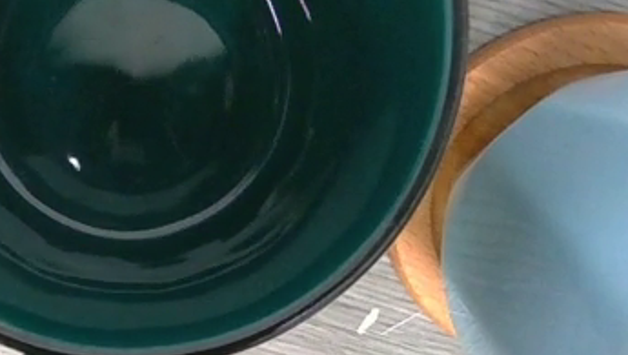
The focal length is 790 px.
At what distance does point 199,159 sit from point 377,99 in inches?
1.59

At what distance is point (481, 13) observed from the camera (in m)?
0.206

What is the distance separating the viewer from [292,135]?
5.98 inches

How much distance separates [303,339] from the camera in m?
0.225

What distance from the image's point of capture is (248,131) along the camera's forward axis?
15.7 cm

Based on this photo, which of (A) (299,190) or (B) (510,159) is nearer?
(A) (299,190)

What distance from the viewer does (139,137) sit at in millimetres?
156

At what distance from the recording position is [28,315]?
0.118 metres

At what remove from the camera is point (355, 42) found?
0.460 feet

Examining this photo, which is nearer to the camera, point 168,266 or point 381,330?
point 168,266

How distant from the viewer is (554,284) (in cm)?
12.6

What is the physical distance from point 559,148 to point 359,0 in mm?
46

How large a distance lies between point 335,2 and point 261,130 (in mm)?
28

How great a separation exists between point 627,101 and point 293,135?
0.058 m

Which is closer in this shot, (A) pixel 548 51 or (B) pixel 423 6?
(B) pixel 423 6

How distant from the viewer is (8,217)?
14.1 centimetres

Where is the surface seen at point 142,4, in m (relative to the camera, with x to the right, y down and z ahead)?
(-0.033, -0.034, 0.154)

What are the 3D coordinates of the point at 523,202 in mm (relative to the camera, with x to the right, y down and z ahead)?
(36, 5, 151)

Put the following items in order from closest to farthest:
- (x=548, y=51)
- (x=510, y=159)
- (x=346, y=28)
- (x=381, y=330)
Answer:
(x=346, y=28), (x=510, y=159), (x=548, y=51), (x=381, y=330)

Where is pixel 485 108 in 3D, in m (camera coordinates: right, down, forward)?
(0.039, -0.016, 0.205)

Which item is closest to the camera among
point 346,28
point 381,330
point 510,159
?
point 346,28

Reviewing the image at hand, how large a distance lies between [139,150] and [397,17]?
0.056 metres

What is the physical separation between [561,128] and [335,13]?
0.048 m
